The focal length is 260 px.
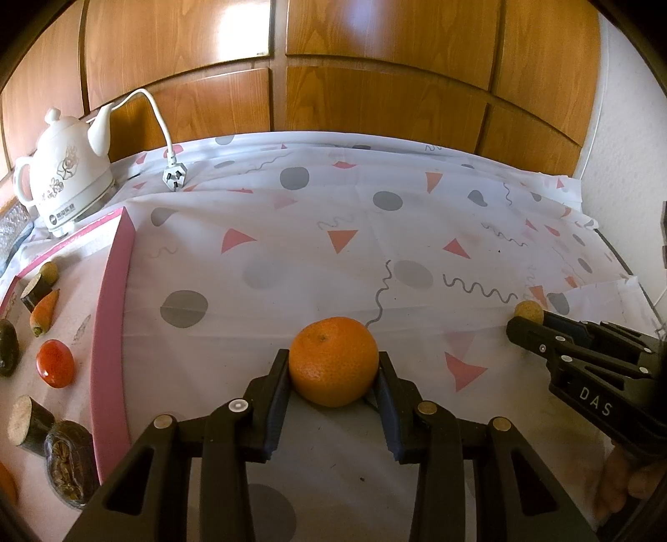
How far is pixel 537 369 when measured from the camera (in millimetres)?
122

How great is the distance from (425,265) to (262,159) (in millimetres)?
262

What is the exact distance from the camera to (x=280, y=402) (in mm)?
88

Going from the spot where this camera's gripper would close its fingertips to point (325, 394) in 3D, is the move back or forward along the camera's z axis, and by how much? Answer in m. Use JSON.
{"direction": "back", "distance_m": 0.035}

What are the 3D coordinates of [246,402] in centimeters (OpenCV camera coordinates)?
(-2.8, 3.8, 7.7)

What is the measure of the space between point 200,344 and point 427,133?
1.506 ft

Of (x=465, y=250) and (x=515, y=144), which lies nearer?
(x=465, y=250)

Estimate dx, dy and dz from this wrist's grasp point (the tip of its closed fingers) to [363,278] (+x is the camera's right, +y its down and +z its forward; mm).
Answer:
(21, -42, 39)

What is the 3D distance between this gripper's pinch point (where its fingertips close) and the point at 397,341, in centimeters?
3.7

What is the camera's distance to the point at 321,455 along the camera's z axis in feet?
0.296

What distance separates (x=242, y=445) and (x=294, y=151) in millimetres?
359

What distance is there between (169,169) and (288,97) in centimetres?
21.1

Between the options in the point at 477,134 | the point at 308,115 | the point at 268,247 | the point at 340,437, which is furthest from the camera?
the point at 477,134

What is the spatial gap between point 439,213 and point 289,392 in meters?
0.231

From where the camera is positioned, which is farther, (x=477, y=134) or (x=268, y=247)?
(x=477, y=134)

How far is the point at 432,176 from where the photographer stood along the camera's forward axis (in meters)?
0.267

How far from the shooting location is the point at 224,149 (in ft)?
1.045

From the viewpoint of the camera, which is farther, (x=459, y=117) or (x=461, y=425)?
(x=459, y=117)

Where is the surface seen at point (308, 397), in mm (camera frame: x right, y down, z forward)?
(-10, 45, 101)

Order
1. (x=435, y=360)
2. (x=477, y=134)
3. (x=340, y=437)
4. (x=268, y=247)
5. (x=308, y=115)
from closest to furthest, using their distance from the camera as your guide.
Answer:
(x=340, y=437)
(x=435, y=360)
(x=268, y=247)
(x=308, y=115)
(x=477, y=134)

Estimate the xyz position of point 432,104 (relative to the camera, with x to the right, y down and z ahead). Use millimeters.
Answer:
(172, -317, 327)

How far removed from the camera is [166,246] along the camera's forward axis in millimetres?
174

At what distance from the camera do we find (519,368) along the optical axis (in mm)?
123

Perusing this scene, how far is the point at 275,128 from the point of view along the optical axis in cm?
34.6

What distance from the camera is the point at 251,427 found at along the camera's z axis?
0.069 metres

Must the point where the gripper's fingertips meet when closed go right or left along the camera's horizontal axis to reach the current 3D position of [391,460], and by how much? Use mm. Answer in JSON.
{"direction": "right", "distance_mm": 26}

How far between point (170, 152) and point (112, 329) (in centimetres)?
24.2
